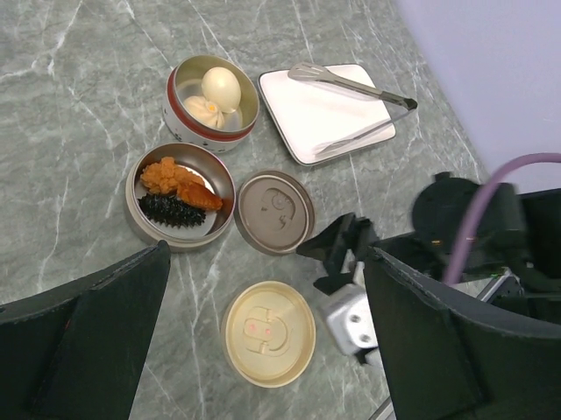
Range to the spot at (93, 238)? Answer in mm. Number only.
350
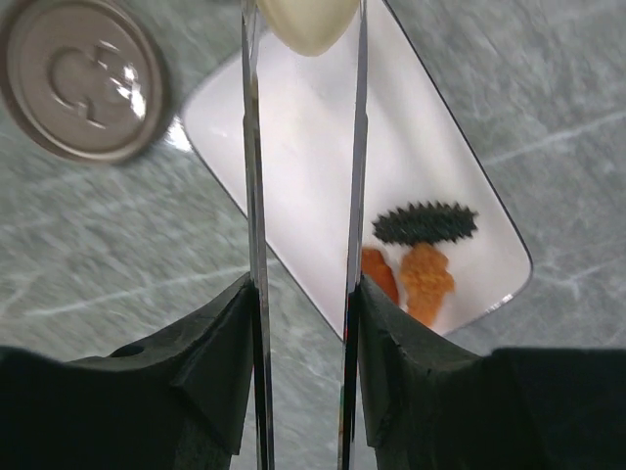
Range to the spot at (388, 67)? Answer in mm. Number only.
249
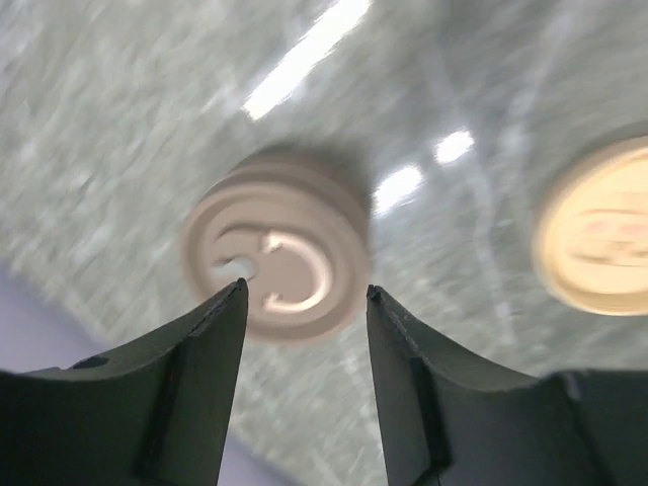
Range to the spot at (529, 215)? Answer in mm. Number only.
256
